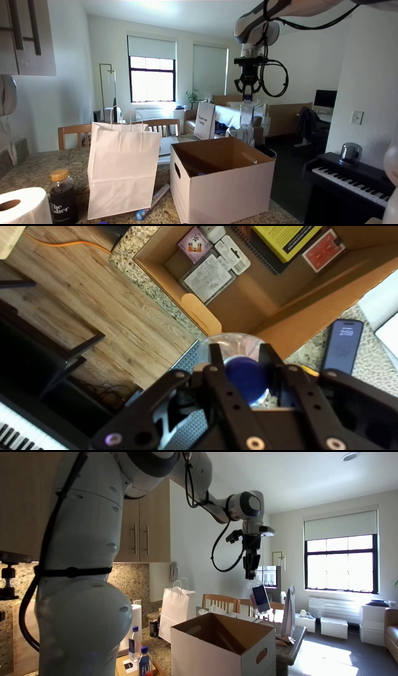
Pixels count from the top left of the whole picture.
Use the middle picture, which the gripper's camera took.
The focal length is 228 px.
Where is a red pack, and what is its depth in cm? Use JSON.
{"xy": [323, 250], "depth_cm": 58.9}
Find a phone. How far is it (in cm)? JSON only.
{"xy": [343, 345], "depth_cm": 53.9}
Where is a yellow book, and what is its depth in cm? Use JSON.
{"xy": [284, 241], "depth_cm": 56.3}
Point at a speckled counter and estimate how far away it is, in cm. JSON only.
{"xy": [306, 353], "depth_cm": 56.7}
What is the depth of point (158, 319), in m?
1.54
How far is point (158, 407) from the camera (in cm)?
9.5
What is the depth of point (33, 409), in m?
0.95
